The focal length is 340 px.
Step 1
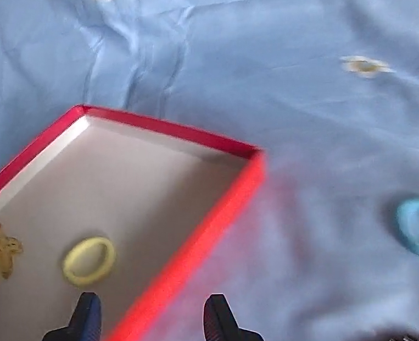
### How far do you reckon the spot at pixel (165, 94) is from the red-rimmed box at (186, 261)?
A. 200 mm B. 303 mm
A

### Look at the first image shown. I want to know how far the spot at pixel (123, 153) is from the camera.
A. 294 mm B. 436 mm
A

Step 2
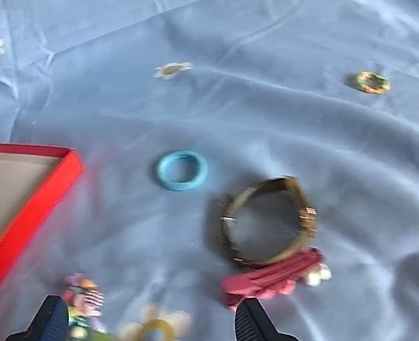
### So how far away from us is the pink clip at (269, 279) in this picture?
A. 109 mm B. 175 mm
B

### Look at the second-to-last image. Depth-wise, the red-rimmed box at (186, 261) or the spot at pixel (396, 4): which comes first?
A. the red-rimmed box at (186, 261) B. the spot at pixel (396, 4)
A

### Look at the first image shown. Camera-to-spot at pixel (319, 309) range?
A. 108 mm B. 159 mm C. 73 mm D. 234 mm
B

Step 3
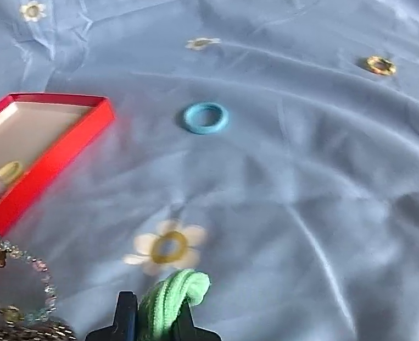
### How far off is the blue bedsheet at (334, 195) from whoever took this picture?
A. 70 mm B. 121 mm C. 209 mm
C

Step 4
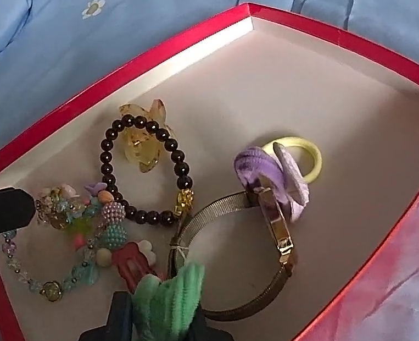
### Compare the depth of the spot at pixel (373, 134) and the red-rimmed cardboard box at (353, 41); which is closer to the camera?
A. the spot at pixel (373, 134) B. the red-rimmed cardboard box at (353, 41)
A

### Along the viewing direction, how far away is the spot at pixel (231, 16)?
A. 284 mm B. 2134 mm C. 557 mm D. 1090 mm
A

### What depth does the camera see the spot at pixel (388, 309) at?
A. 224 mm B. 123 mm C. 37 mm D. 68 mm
B

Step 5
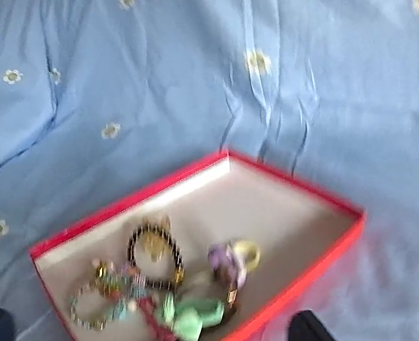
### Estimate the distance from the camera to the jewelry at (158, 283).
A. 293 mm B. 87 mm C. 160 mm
A

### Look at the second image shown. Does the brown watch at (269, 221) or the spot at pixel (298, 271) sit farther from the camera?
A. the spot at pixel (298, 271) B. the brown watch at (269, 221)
B

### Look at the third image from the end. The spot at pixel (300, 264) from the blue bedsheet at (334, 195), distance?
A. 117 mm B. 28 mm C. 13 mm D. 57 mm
D

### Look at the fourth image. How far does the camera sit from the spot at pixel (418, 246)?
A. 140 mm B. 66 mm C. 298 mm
A

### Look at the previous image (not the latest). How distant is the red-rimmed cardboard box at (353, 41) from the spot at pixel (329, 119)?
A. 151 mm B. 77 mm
B

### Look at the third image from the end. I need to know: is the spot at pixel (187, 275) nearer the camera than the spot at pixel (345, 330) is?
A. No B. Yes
B

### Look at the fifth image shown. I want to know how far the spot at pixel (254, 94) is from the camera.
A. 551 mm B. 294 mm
A

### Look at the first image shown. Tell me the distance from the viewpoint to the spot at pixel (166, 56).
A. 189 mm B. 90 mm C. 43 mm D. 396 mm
D

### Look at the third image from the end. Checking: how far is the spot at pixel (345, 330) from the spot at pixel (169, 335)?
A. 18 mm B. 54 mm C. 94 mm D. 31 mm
C

